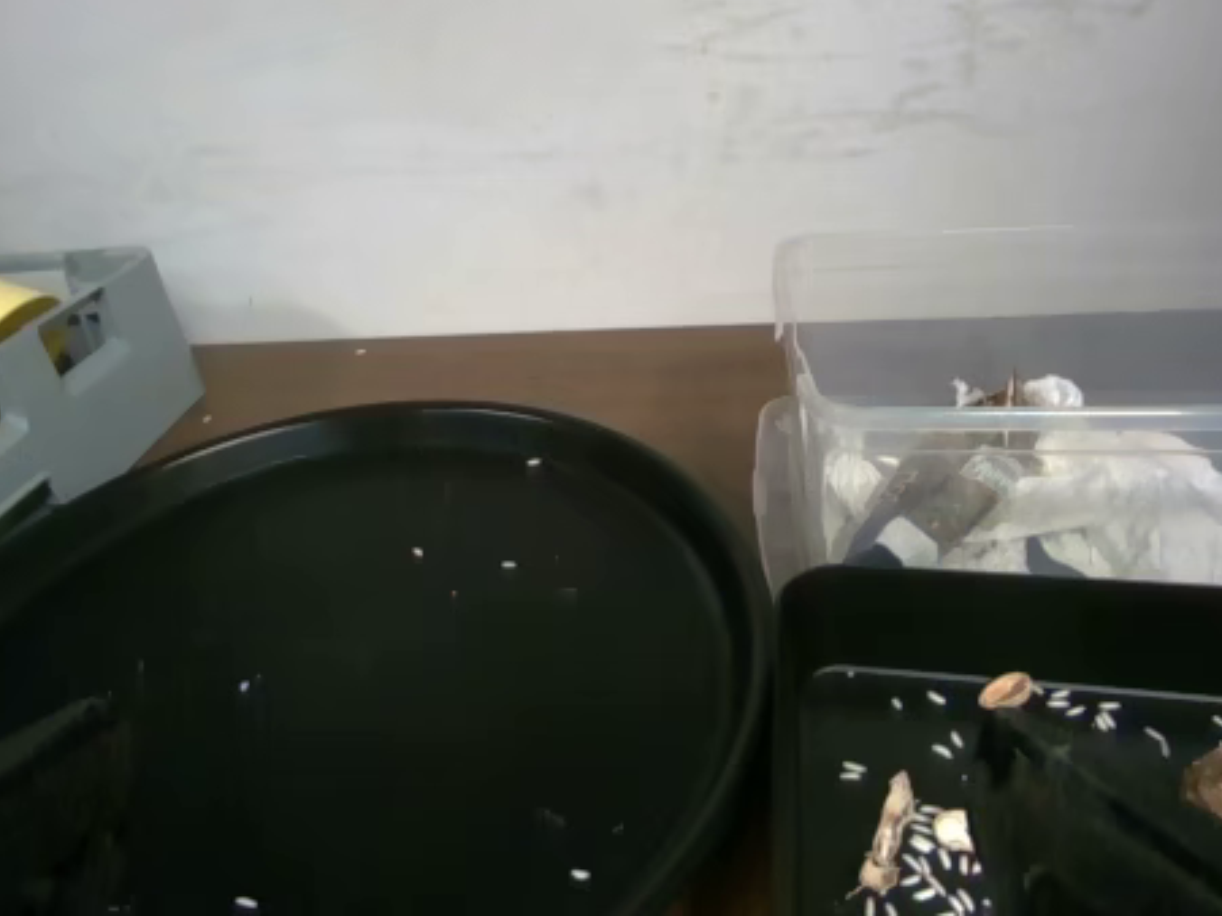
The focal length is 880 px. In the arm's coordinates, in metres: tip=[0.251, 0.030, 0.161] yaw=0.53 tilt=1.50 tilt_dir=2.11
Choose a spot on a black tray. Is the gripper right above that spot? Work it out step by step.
Black tray: at (1169, 649)
Where the gripper would land: below the picture
Offset right in the picture: about 0.193 m
Offset up in the picture: about 0.156 m
Picture right, in the arm's axes = (cos(yaw), sin(yaw)) = (cos(0.53), sin(0.53)) = (0.863, 0.506)
Picture up, in the arm's axes = (-sin(yaw), cos(yaw)) = (-0.506, 0.863)
Move = offset right * picture right + offset up * picture up = 0.193 * (0.863, 0.506) + 0.156 * (-0.506, 0.863) = (0.088, 0.232) m
Target = tip + move = (0.251, 0.030) + (0.088, 0.232) = (0.339, 0.262) m
Length of the move = sqrt(0.088^2 + 0.232^2) = 0.248 m
Lined up (within 0.02 m)? 0.248 >= 0.02, so no
